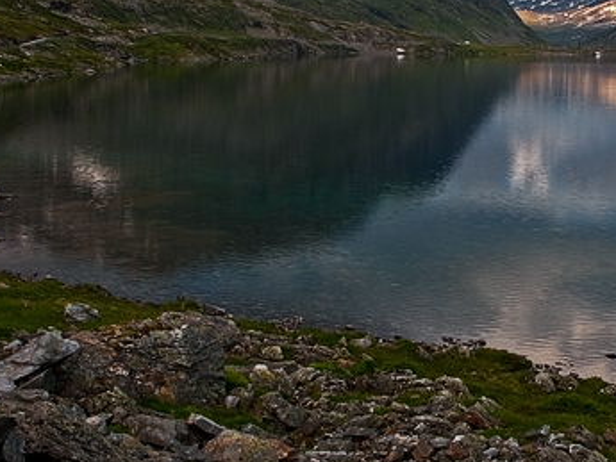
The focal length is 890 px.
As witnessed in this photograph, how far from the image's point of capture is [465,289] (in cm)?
5269

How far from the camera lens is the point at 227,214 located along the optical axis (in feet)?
239

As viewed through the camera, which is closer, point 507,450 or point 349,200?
point 507,450

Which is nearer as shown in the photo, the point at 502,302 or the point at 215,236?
the point at 502,302

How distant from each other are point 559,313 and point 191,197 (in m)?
40.6

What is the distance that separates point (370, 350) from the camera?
128 feet

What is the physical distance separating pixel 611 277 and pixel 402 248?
48.8 feet

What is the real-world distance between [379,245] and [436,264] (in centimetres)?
655

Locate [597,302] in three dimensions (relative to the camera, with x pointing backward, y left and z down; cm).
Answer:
(-4984, -1669, 418)

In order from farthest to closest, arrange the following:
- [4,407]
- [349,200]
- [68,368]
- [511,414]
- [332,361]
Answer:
[349,200], [332,361], [511,414], [68,368], [4,407]

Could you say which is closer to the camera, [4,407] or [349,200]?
[4,407]

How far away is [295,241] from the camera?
64324 mm

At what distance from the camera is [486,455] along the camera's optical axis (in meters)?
24.6

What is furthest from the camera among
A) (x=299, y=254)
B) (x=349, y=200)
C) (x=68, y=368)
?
(x=349, y=200)

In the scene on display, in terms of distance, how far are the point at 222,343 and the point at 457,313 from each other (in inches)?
784

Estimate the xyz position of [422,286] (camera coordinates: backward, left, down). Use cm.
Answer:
(-5349, -695, 337)

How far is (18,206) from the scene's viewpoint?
75416 mm

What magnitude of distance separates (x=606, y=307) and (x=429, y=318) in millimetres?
10384

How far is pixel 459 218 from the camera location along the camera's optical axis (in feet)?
237

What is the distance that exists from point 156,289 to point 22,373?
94.3ft

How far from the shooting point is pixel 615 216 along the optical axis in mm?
72200

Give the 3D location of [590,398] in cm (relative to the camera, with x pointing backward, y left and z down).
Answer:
(-3378, -1099, 658)

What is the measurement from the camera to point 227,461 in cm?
2105
